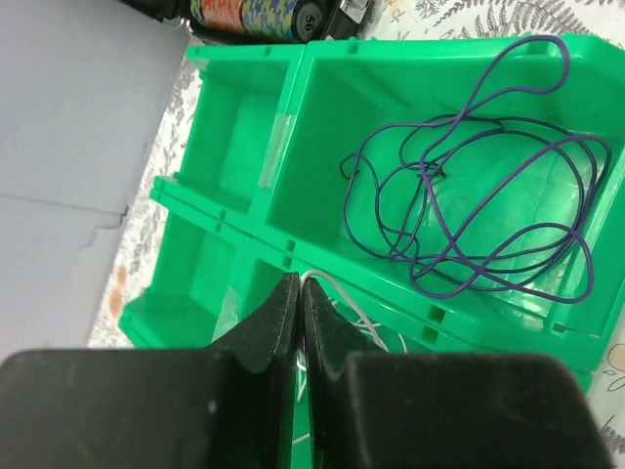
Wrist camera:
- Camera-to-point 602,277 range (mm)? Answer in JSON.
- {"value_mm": 157}
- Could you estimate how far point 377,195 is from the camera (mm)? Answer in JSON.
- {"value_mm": 229}
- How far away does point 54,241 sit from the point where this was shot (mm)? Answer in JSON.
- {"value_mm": 493}
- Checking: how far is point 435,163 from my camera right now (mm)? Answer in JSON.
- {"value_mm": 233}
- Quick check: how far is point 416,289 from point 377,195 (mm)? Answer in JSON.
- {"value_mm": 77}
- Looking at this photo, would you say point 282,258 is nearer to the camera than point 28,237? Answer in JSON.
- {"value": true}
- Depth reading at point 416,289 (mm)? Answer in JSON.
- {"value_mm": 168}
